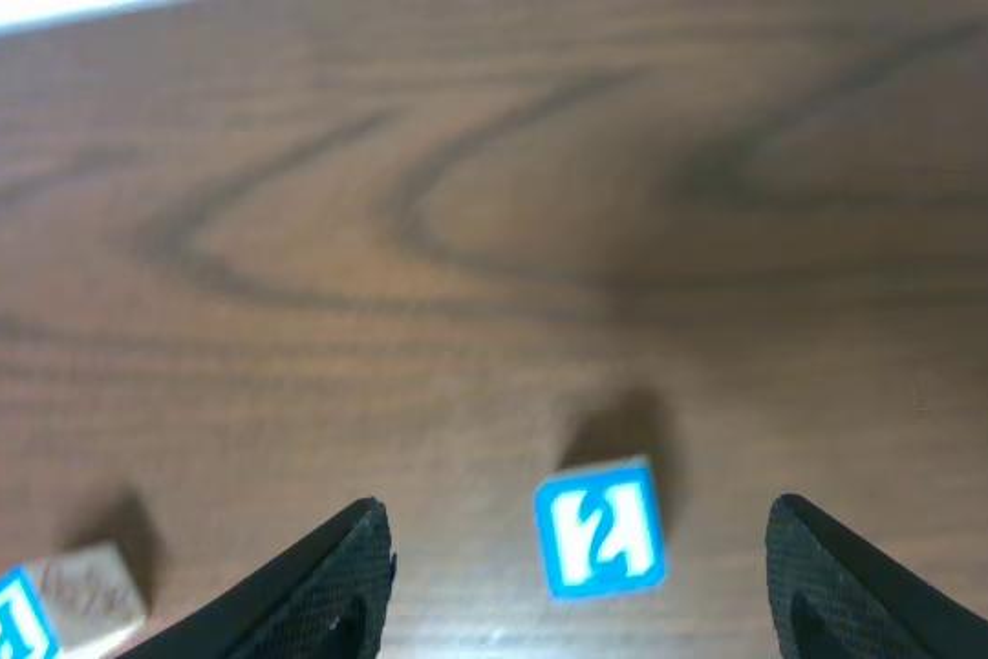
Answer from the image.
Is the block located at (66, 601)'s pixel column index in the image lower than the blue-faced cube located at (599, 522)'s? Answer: yes
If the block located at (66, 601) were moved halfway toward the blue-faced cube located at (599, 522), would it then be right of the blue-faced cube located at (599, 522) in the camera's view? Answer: no
